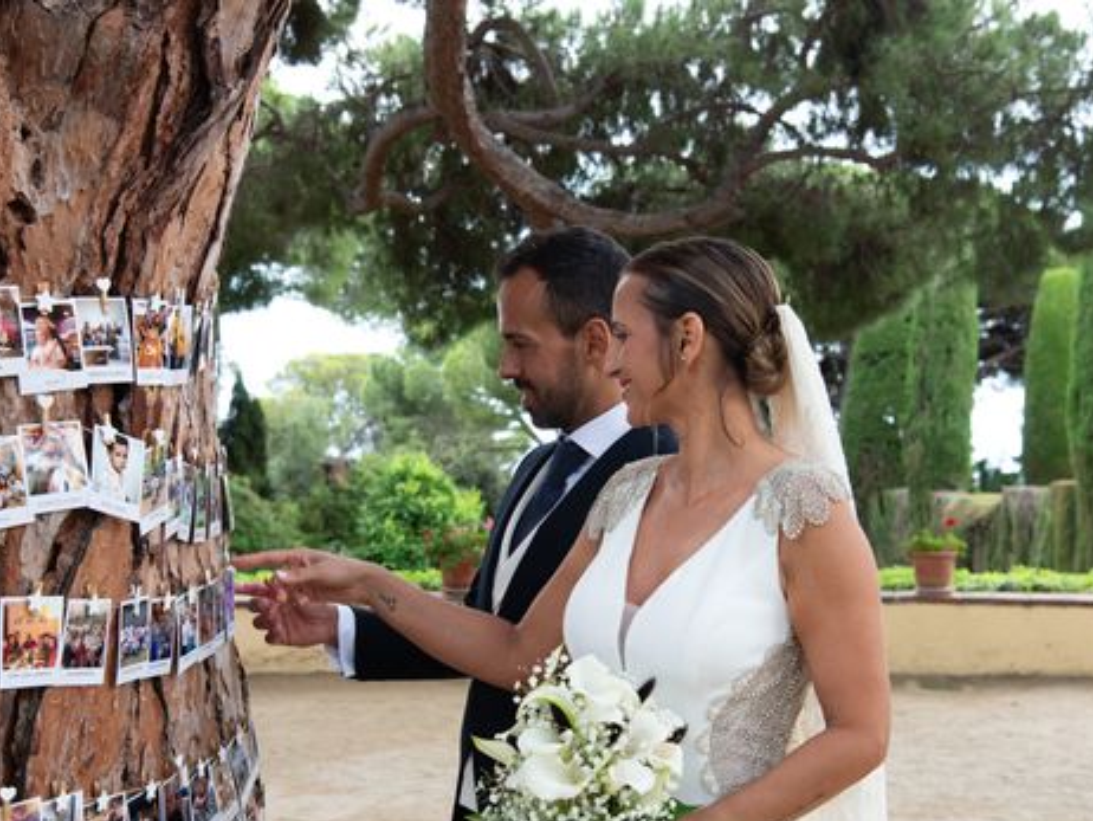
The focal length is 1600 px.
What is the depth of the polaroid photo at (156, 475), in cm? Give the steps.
Edge pixels: (159, 428), (150, 531)
True size ≈ 14.9 cm
Apparent size = √((159 - 150)² + (531 - 428)²) = 103 px
Depth = focal length × true size / apparent size = 1600 × 14.9 / 103 = 231.5 cm
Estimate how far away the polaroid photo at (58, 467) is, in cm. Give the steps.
Edge pixels: (49, 421), (62, 510)
True size ≈ 11.9 cm
Apparent size = √((62 - 49)² + (510 - 421)²) = 90 px
Depth = focal length × true size / apparent size = 1600 × 11.9 / 90 = 211.6 cm
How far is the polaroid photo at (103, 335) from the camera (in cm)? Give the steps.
Edge pixels: (100, 296), (107, 384)
True size ≈ 12.1 cm
Apparent size = √((107 - 100)² + (384 - 296)²) = 88 px
Depth = focal length × true size / apparent size = 1600 × 12.1 / 88 = 220.0 cm
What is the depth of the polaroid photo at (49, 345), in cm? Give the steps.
Edge pixels: (51, 296), (51, 394)
True size ≈ 12.9 cm
Apparent size = 394 - 296 = 98 px
Depth = focal length × true size / apparent size = 1600 × 12.9 / 98 = 210.6 cm
